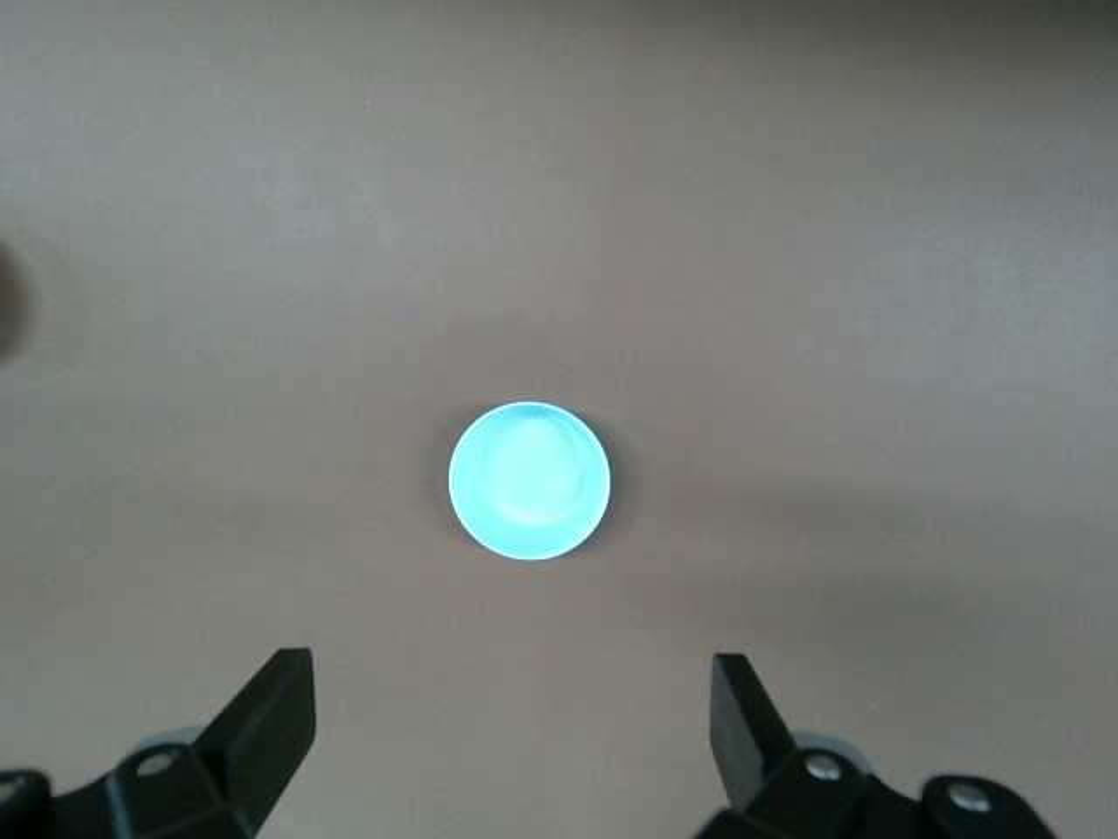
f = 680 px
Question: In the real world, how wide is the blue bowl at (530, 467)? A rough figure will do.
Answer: 5 in

